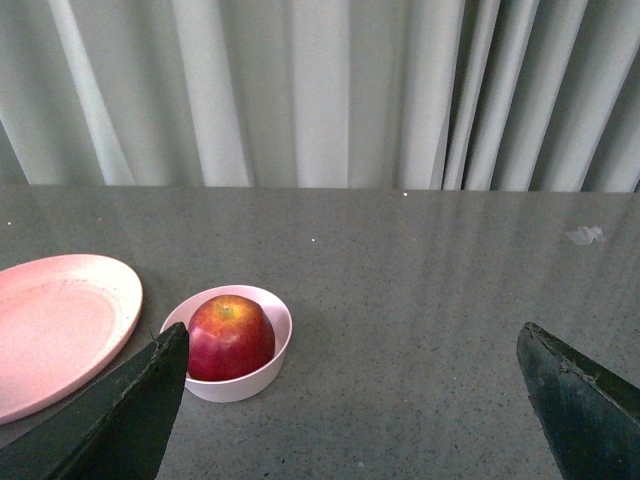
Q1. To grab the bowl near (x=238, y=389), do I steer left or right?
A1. Left.

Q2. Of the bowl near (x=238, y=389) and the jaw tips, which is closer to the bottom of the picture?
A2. The bowl near (x=238, y=389).

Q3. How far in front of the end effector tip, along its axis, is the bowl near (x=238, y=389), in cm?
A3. 14.7 cm.

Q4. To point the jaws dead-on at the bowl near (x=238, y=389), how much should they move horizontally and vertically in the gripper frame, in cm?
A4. Left: 7.6 cm, down: 19.7 cm.

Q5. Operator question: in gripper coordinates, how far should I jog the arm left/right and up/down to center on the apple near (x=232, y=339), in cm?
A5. Left: 8.0 cm, down: 16.0 cm.

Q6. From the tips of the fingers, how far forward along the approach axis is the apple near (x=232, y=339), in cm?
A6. 16.6 cm.

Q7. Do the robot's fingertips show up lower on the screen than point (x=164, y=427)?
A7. No.

